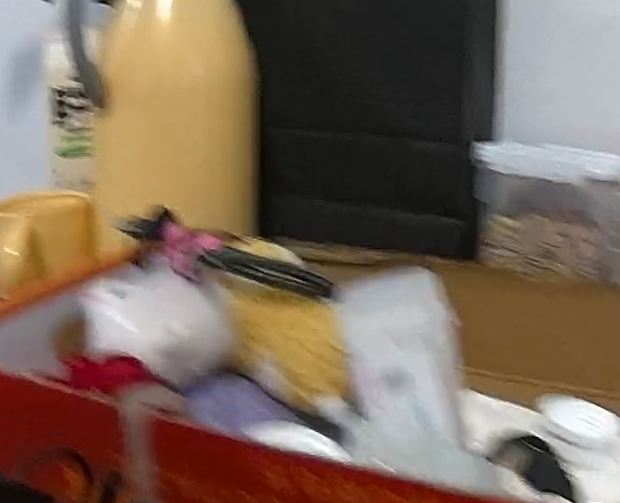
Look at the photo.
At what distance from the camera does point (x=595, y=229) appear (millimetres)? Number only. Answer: 479
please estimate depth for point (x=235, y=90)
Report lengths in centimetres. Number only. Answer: 52.3
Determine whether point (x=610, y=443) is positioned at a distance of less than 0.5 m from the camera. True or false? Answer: True
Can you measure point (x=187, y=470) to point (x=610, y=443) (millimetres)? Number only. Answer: 189
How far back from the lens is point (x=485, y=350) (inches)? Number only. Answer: 15.5
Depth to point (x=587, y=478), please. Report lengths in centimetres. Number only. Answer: 26.6
